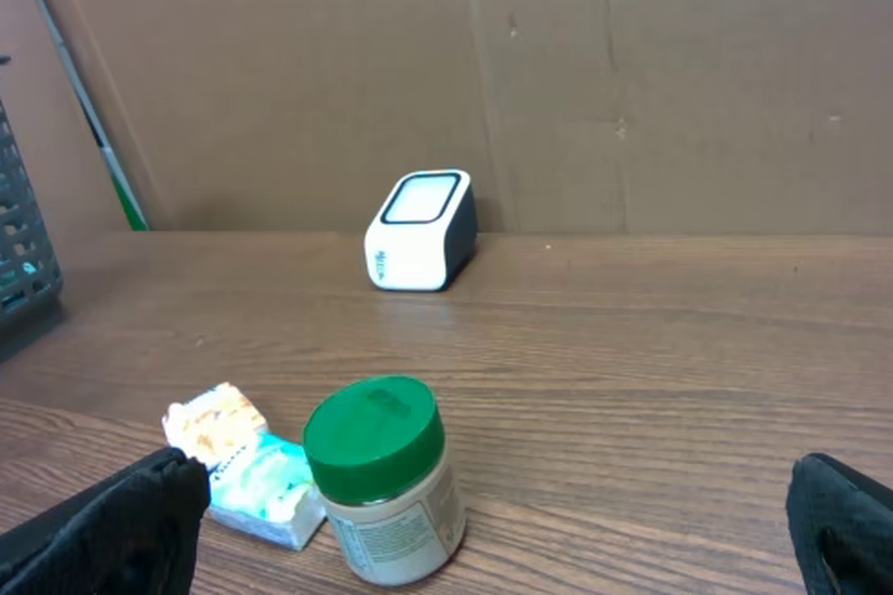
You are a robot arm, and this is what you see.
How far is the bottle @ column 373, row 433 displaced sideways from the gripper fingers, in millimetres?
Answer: 63 millimetres left.
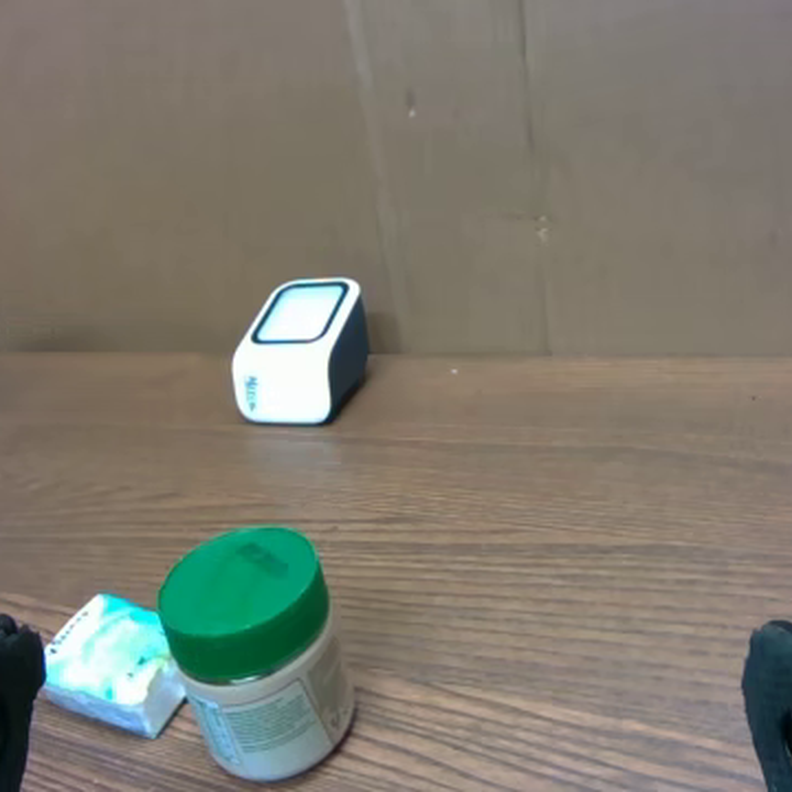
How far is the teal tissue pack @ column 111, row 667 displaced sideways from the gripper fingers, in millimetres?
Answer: 136 millimetres left.
